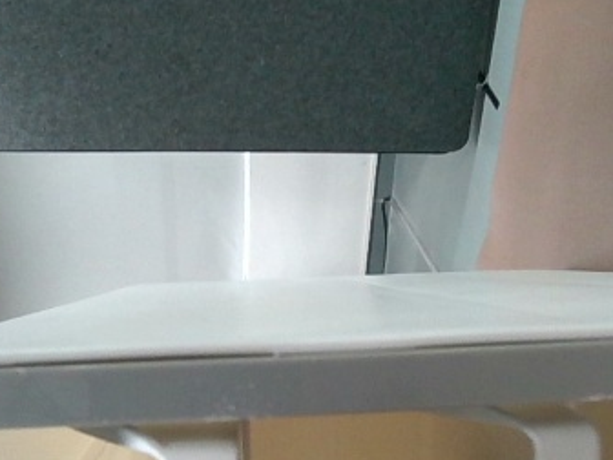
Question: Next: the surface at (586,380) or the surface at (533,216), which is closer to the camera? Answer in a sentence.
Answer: The surface at (586,380) is nearer the lens.

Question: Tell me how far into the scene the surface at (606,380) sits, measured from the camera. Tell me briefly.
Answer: About 12.5 centimetres from the camera.

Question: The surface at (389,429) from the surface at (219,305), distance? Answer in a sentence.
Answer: It comes to 6.9 centimetres.

